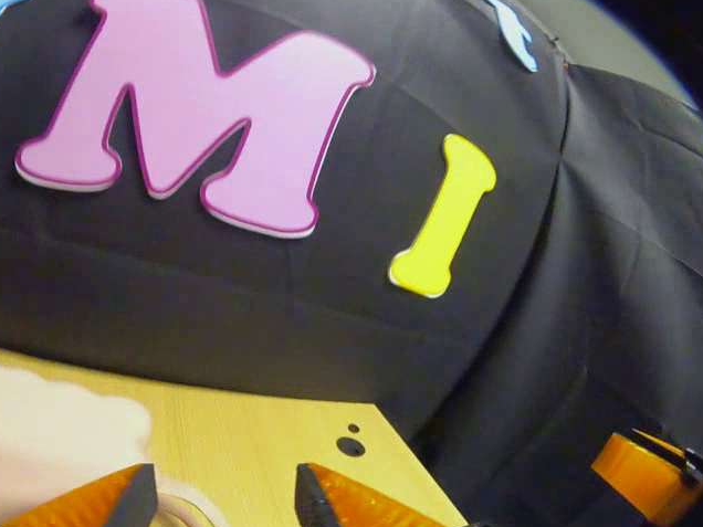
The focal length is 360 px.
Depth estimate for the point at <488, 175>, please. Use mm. Roughly 602 mm.
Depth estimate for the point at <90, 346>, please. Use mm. Roughly 392 mm.
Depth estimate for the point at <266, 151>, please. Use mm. Roughly 383 mm.
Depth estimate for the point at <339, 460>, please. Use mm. Roughly 550 mm.
